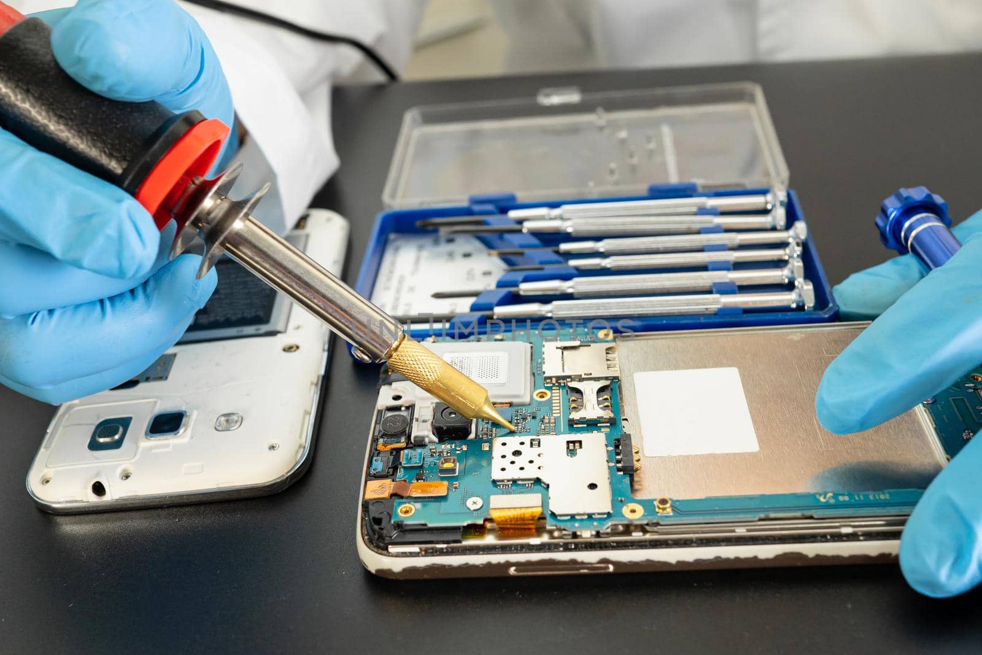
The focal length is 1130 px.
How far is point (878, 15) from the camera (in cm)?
37.1
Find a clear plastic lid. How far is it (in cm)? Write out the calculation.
Position in the image: (585, 144)
Edge pixels: (394, 159), (774, 132)
Span in the image = sqrt((774 - 394)^2 + (159 - 132)^2) = 381 px
Real span ≈ 11.8 cm
Depth = focal length * real span / span in the image = 1130 * 11.8 / 381 = 35.0 cm
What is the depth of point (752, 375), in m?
0.260
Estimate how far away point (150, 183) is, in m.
0.226
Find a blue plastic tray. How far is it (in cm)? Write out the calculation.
Position in the image: (564, 271)
Edge pixels: (367, 255), (831, 291)
Span in the image = sqrt((831 - 367)^2 + (291 - 255)^2) = 465 px
Real span ≈ 12.1 cm
Depth = focal length * real span / span in the image = 1130 * 12.1 / 465 = 29.4 cm
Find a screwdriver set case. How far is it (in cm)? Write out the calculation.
Position in the image: (572, 181)
Edge pixels: (375, 224), (800, 212)
Span in the image = sqrt((800 - 375)^2 + (224 - 212)^2) = 425 px
Real span ≈ 12.0 cm
Depth = focal length * real span / span in the image = 1130 * 12.0 / 425 = 31.9 cm
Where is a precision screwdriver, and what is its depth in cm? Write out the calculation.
Position in the image: (647, 283)
Edge pixels: (432, 294), (803, 274)
Span in the image = sqrt((803 - 432)^2 + (294 - 274)^2) = 372 px
Real span ≈ 9.7 cm
Depth = focal length * real span / span in the image = 1130 * 9.7 / 372 = 29.5 cm
